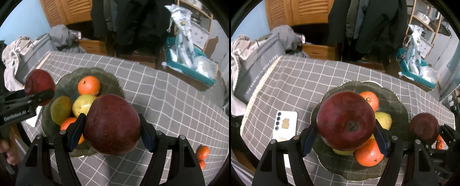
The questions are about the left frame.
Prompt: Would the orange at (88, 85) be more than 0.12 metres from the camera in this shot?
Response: yes

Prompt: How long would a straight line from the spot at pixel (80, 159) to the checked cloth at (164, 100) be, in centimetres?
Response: about 26.3 centimetres

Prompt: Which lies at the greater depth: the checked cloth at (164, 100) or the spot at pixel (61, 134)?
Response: the checked cloth at (164, 100)

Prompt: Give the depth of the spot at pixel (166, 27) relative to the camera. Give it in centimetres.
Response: about 30.0 centimetres

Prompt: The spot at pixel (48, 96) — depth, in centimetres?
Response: about 12.4 centimetres

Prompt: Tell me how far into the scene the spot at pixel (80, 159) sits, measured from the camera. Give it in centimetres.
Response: about 16.5 centimetres

